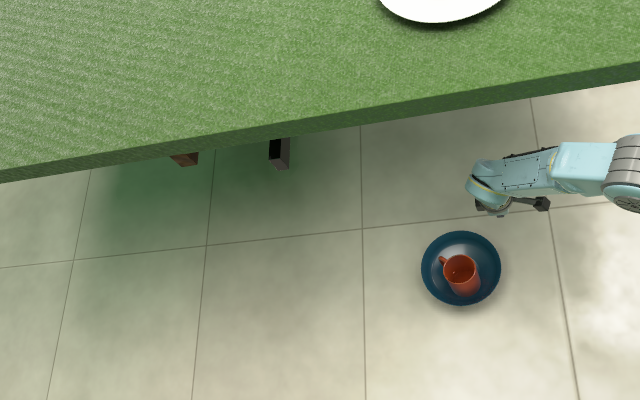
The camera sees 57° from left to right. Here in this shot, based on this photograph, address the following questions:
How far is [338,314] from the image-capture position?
1590mm

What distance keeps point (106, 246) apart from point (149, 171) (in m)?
0.289

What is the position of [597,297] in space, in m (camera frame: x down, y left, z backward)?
(0.234, -0.666, -1.401)

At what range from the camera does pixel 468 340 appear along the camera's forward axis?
57.32 inches

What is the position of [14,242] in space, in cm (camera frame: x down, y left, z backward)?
(15.1, 108.8, -207.8)

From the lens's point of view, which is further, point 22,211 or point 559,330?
point 22,211

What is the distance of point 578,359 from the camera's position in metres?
1.361

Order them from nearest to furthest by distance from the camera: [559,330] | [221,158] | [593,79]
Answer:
[593,79]
[559,330]
[221,158]

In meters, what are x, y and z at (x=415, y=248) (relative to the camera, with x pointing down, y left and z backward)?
(0.133, -0.261, -1.595)

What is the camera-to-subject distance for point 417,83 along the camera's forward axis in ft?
2.984

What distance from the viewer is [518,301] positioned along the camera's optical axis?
1.455 meters

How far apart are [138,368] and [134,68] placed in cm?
97.1

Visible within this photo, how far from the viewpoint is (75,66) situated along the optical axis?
46.74 inches

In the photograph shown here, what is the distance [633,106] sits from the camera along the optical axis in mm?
1559

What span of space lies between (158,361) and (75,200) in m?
0.710

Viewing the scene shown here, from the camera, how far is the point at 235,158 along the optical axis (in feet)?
6.277

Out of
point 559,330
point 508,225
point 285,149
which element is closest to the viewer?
point 285,149

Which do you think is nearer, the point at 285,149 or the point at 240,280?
the point at 285,149

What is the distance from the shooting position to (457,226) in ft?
5.190

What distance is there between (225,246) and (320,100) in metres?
0.936

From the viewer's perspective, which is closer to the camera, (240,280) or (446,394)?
(446,394)

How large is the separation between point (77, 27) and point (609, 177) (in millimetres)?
1064

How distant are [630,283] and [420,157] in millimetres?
632
